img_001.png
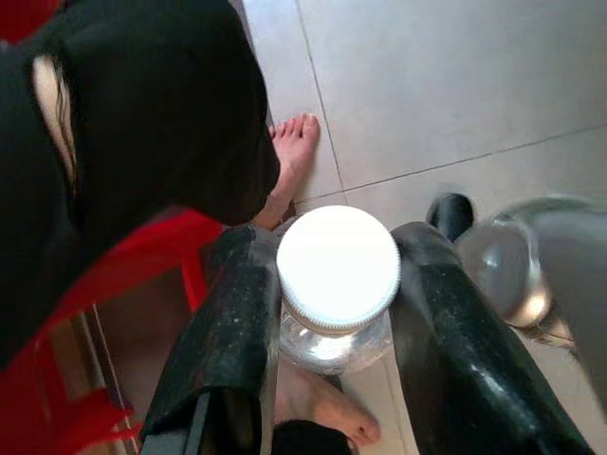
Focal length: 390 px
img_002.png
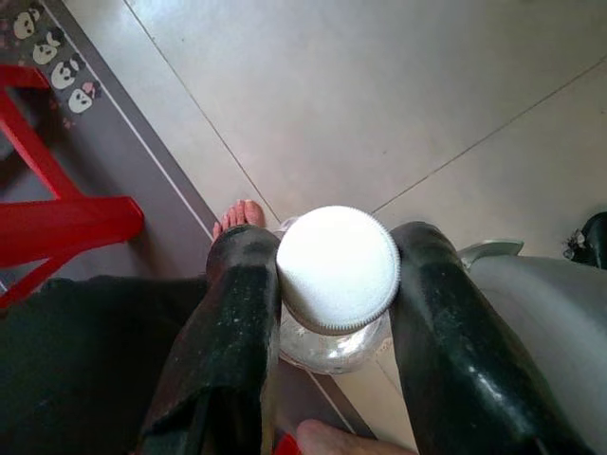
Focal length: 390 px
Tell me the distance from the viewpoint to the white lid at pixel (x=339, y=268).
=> Depth: 3.2 inches.
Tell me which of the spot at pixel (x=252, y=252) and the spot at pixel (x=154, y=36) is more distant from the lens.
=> The spot at pixel (x=154, y=36) is more distant.
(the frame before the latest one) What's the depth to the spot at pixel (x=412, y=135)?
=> The camera is 25.0 inches from the spot at pixel (x=412, y=135).
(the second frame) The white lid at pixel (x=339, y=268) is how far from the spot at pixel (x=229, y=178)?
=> Somewhere around 23.8 inches.
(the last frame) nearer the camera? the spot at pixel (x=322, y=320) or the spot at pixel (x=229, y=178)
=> Pretty sure it's the spot at pixel (x=322, y=320).
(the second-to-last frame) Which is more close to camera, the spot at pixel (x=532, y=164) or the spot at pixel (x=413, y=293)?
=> The spot at pixel (x=413, y=293) is closest.
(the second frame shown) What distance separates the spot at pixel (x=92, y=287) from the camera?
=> Somewhere near 10.8 inches.
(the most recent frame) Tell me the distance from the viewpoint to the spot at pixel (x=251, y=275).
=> Maybe 2.8 inches.
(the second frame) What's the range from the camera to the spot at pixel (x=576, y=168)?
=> Maybe 22.9 inches.
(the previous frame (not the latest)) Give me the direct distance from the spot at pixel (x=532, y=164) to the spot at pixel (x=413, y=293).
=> Close to 25.1 inches.
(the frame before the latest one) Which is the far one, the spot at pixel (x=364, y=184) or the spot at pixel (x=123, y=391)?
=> It's the spot at pixel (x=123, y=391).
